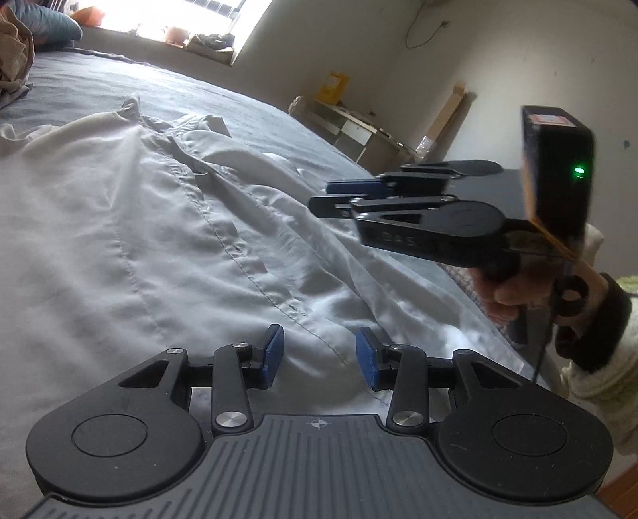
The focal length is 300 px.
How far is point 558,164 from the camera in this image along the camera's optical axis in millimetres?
118

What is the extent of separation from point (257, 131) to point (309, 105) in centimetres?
171.2

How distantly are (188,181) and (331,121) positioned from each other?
1.948 meters

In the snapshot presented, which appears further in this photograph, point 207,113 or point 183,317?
point 207,113

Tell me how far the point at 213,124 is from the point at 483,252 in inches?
16.13

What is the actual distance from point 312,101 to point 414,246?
7.591 ft

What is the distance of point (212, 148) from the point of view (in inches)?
13.12

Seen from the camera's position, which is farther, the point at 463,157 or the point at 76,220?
the point at 463,157

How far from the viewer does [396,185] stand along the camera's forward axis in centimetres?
21.5

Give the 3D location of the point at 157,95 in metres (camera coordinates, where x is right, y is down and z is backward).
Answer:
(-0.373, -0.385, -0.535)

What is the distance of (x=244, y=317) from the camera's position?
172 millimetres

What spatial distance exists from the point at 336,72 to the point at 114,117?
7.305 ft

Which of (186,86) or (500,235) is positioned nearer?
(500,235)

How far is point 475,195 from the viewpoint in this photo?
0.561 ft

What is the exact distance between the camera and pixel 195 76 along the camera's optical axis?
1.654m

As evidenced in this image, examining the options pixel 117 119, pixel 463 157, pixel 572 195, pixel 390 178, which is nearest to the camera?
pixel 572 195

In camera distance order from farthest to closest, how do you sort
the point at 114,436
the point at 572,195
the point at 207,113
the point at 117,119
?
the point at 207,113 → the point at 117,119 → the point at 572,195 → the point at 114,436

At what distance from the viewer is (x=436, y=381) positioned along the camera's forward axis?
0.089m

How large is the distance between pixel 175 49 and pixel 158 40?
0.506ft

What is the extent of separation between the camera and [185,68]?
1.581 metres

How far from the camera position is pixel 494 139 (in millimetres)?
1547

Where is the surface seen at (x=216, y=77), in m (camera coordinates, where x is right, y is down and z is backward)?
(-0.725, -1.304, -1.721)

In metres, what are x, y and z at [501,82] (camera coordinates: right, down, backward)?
(1.225, -1.222, -1.477)
